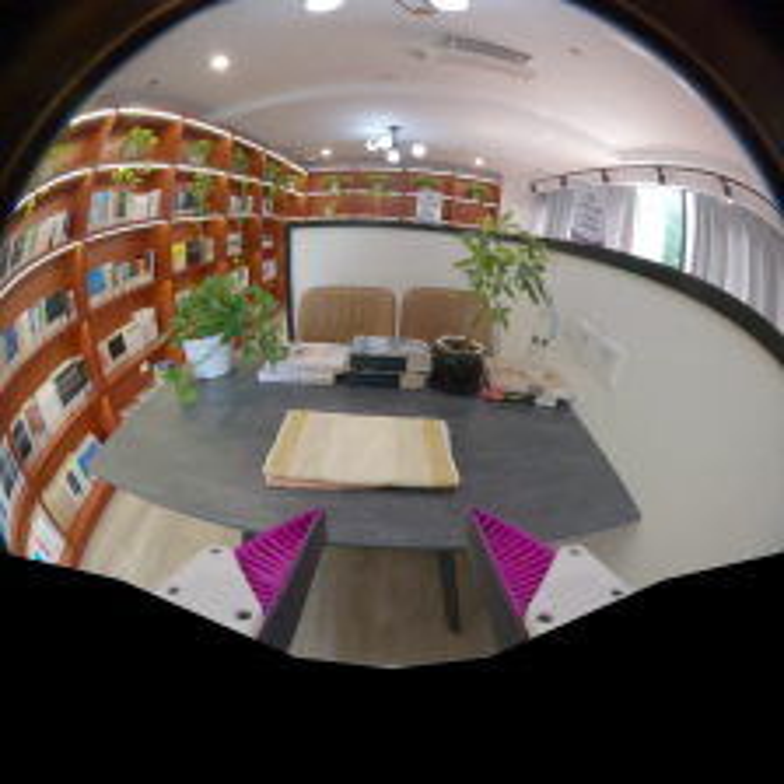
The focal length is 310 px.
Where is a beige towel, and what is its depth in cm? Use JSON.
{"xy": [362, 449], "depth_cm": 54.9}
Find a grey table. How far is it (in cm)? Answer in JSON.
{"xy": [176, 467], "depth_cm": 47.1}
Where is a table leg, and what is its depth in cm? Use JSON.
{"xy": [449, 589], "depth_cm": 75.5}
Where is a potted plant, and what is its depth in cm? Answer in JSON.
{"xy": [218, 327], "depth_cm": 71.3}
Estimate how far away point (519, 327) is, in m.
1.162
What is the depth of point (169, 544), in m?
1.008
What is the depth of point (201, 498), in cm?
42.2
